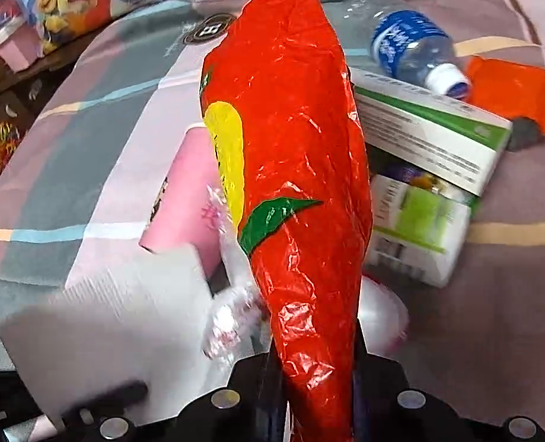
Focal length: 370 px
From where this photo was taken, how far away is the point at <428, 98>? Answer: around 0.220 meters
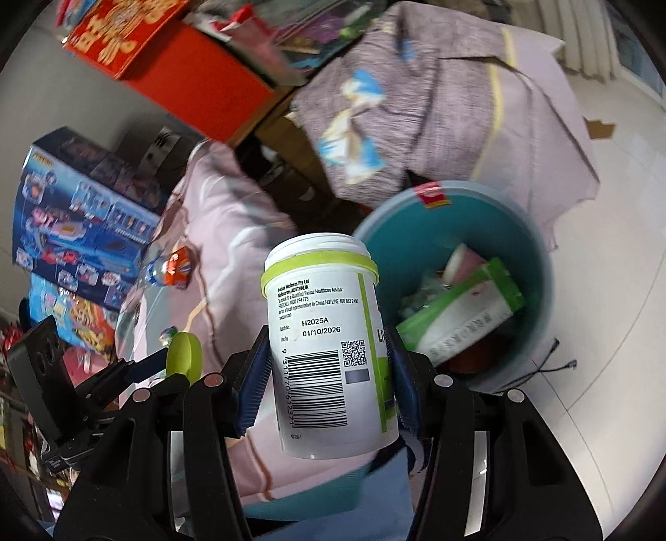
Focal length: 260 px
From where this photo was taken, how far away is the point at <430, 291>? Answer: around 0.334 meters
